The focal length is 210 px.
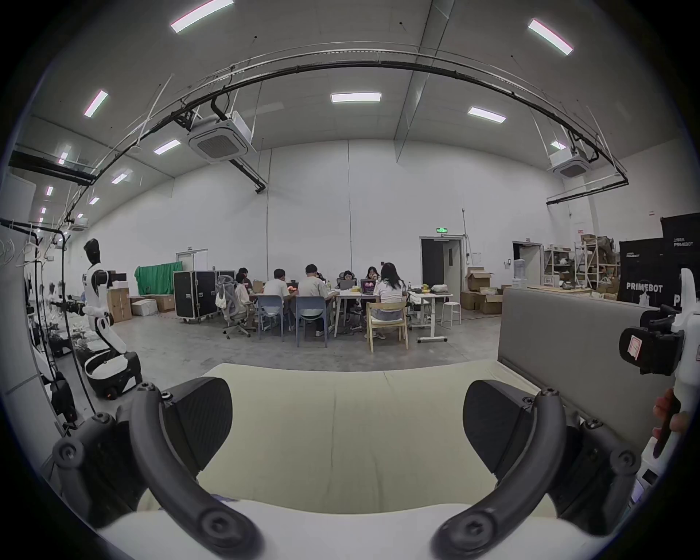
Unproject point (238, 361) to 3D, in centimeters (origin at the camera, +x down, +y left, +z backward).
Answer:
(106.9, 149.6, -238.3)

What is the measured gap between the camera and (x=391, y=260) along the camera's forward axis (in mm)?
5921

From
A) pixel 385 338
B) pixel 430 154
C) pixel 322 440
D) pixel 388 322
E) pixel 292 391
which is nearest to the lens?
pixel 322 440

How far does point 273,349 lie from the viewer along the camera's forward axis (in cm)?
292.4

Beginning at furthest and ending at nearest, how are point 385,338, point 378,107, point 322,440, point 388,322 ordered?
point 378,107
point 385,338
point 388,322
point 322,440

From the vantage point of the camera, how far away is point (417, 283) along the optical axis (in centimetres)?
594.3

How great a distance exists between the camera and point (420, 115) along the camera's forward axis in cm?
433.2

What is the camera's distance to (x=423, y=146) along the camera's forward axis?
571.9 cm

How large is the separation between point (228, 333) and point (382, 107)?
21.311 feet

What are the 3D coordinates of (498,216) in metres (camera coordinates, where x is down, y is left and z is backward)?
(-2.239, -5.148, -5.796)

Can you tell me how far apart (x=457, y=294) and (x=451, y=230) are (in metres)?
2.047

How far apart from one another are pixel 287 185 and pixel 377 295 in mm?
4966

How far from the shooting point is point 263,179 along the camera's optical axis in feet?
18.459

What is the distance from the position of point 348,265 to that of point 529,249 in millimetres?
7304

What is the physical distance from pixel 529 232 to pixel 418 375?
8.300 meters

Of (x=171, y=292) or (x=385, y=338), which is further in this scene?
(x=171, y=292)

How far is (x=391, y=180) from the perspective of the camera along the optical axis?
580.6cm

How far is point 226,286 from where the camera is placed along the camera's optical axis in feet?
10.562

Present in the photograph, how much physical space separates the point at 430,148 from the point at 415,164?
979 mm

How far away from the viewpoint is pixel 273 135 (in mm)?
5097

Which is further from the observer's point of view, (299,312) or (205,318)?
(205,318)

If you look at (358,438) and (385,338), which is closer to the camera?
(358,438)

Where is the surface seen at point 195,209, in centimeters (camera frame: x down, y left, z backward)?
(-262.7, 562.1, -590.6)
